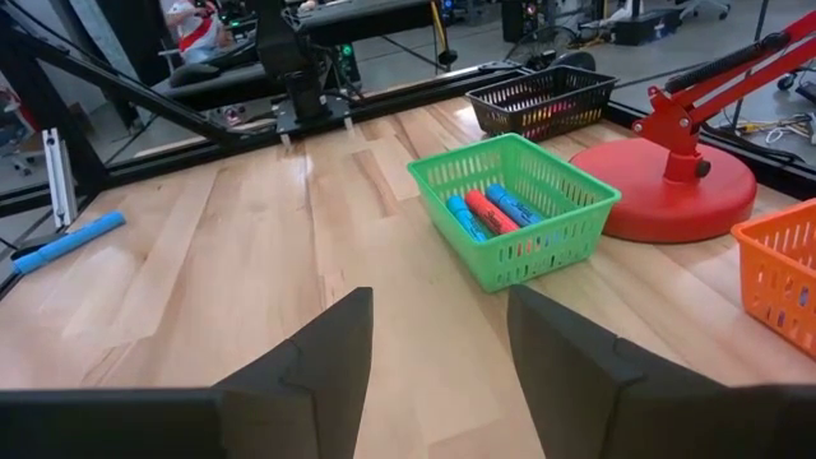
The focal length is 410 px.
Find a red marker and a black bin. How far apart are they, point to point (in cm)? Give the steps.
Red marker: at (494, 218), depth ≈ 35.5 cm
Black bin: at (537, 106), depth ≈ 47.8 cm
Offset across the image ≈ 15.6 cm
Depth offset = 47.8 - 35.5 = 12.3 cm
Distance = √(offset across the image² + depth offset²) = √(15.6² + 12.3²) = 19.9 cm
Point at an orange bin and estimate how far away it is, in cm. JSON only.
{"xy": [778, 236], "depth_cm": 24.1}
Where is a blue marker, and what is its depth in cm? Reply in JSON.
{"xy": [519, 212], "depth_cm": 35.6}
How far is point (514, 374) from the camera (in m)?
0.245
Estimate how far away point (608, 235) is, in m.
0.335
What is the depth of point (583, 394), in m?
0.070
